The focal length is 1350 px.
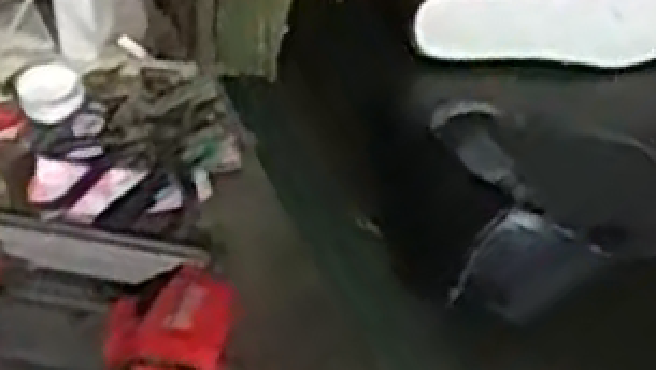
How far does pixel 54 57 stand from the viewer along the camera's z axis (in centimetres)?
96.2

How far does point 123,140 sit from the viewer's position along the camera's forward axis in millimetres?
941

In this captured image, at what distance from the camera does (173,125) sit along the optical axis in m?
0.944

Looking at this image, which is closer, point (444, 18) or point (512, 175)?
point (512, 175)

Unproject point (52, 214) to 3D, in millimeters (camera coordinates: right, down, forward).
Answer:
(-181, 19, 882)

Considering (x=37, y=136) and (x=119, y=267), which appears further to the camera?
(x=37, y=136)

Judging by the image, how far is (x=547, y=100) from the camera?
3.629ft

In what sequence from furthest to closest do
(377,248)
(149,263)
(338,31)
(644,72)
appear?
(644,72), (338,31), (377,248), (149,263)

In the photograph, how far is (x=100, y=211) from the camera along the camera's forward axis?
894 mm

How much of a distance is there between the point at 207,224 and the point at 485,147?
19.5 cm

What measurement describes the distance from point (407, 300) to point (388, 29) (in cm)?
23.3

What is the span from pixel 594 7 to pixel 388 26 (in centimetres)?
17.4

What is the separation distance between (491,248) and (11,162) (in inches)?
13.38

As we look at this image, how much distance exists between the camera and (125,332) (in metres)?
0.742

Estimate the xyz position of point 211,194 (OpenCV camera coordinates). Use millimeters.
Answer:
(-78, 7, 899)

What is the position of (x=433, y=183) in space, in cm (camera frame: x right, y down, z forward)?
(7.1, -0.1, 90.9)

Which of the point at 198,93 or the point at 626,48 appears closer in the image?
the point at 198,93

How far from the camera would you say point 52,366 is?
749mm

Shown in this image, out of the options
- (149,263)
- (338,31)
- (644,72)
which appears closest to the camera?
(149,263)

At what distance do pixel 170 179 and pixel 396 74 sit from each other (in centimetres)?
24.5

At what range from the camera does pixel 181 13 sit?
39.09 inches

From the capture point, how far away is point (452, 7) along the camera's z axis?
3.458 feet

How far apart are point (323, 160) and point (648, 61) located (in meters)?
0.284
